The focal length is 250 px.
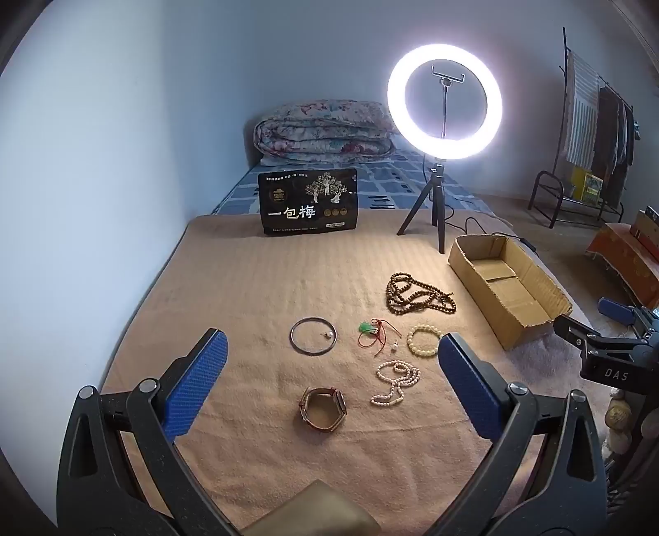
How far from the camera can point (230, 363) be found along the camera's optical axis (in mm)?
324

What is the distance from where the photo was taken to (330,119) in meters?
1.069

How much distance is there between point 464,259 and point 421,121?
295mm

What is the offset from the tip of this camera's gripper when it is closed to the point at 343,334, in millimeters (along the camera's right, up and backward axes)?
(20, -77, -243)

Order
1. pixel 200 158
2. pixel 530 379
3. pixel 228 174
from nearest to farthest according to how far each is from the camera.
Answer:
pixel 530 379 < pixel 200 158 < pixel 228 174

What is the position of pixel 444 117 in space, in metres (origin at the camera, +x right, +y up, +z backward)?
(0.240, 0.301, -0.434)

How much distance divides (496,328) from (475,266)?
0.611 feet

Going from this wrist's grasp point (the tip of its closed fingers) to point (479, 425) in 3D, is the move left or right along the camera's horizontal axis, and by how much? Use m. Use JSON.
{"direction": "right", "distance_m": 0.052}

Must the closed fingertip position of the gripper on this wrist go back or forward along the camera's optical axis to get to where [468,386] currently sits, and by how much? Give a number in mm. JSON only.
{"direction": "back", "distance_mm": 55}

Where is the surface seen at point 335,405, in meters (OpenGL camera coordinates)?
(0.006, -0.180, -0.279)

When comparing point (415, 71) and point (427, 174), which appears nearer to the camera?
point (415, 71)

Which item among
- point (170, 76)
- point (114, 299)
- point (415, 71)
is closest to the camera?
point (114, 299)

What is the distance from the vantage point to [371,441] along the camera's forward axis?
238 millimetres

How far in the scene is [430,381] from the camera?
298 millimetres

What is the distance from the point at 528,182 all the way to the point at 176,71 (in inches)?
100.84

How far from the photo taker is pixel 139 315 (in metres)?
0.377

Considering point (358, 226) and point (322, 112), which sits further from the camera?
point (322, 112)

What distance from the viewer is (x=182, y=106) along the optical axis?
0.527 m

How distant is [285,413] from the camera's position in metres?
0.270

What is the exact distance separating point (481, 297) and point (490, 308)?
0.032m

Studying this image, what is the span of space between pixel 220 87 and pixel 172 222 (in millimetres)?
587

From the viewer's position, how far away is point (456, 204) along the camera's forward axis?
2.663ft

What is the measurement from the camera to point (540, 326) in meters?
0.275

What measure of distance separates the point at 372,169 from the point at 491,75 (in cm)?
80.6

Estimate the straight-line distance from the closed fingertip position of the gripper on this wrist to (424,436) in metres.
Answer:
0.234

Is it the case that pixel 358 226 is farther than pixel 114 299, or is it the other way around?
pixel 358 226

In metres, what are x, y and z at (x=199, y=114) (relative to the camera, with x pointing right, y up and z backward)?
(-0.418, 0.462, -0.631)
